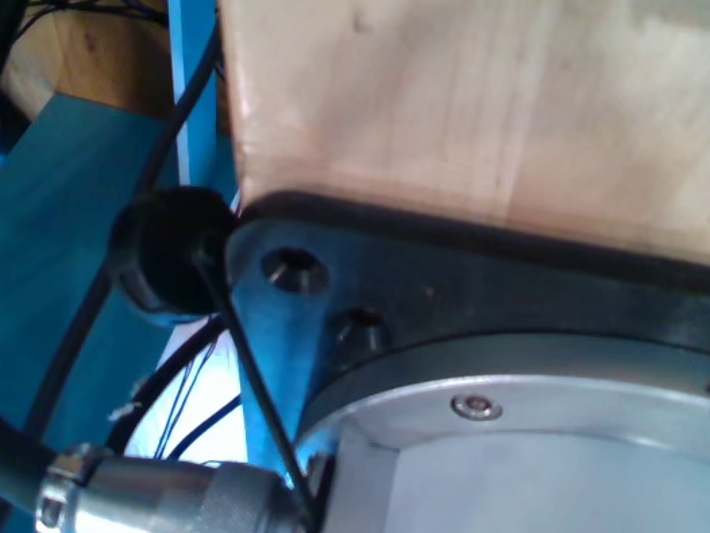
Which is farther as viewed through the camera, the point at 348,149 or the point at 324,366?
the point at 324,366

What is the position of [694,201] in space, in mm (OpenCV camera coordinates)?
(46, -9, 114)

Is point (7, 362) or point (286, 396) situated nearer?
point (286, 396)

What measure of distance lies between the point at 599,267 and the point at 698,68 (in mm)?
33

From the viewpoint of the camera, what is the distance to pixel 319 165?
123 millimetres

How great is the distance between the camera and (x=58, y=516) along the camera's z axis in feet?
0.495

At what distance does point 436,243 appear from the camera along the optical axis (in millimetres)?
123

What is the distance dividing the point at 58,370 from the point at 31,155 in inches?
36.23

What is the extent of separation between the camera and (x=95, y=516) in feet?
0.484

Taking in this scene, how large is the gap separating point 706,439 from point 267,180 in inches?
3.16

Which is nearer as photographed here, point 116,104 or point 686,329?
point 686,329

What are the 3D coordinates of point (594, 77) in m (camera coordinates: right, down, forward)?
(0.030, -0.023, 0.104)

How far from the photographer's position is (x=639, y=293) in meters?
0.121

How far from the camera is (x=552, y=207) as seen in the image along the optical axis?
0.120m

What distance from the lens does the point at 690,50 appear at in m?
0.099

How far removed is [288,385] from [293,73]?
0.067 meters

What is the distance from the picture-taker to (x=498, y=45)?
10.3cm
